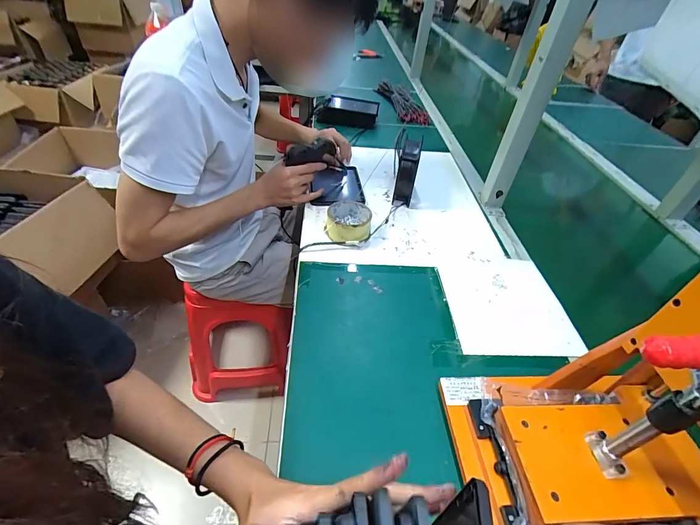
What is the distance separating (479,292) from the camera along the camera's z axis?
1.928 ft

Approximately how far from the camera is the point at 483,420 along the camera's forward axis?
1.239 ft

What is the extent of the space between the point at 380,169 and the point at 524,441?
2.252 feet

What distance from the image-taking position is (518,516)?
314mm

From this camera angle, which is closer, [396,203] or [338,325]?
[338,325]

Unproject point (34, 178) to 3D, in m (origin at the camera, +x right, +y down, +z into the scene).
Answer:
(-0.899, -0.241, 0.986)

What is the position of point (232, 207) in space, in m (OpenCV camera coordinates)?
(-0.236, -0.110, 0.697)

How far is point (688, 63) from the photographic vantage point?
0.378 metres

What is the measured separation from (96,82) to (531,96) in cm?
176.6

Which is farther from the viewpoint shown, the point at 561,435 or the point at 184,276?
the point at 184,276

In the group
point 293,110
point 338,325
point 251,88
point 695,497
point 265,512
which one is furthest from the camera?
point 293,110

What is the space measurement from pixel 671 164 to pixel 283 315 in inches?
57.10

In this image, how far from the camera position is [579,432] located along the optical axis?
356 millimetres

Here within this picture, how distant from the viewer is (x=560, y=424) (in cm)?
36.1

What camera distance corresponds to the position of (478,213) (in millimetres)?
758

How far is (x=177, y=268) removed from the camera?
799 millimetres

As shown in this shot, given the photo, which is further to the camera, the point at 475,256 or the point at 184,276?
the point at 184,276

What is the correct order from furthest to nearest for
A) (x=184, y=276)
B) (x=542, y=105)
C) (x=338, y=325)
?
(x=184, y=276)
(x=542, y=105)
(x=338, y=325)

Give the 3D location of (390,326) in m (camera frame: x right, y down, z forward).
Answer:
(0.060, 0.096, 0.518)

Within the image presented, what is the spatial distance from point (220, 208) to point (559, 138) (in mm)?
1025

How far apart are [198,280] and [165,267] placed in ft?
2.061

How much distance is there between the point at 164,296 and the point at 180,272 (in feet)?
2.202

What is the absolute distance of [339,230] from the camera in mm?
630
